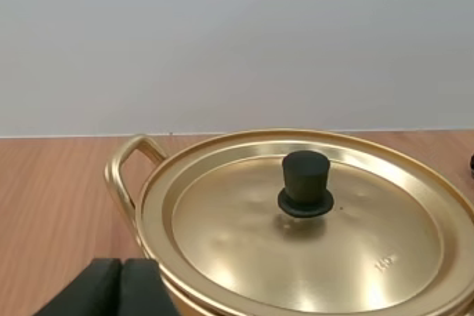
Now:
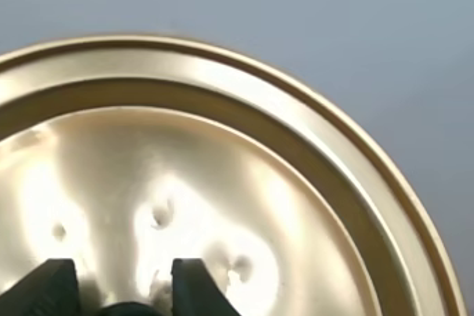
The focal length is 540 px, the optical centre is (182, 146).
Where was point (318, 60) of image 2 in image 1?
out of view
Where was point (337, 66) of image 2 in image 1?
out of view
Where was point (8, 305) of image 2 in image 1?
on the gripper
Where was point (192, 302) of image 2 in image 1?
on the gripper
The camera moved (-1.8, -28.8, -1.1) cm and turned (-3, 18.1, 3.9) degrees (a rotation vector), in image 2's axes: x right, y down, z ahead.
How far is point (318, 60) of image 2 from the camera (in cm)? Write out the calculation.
Same point in image 1: out of view, so can't triangulate
Depth ≈ 37.6 cm
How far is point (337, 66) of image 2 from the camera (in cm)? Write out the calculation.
Same point in image 1: out of view, so can't triangulate
Depth ≈ 38.5 cm
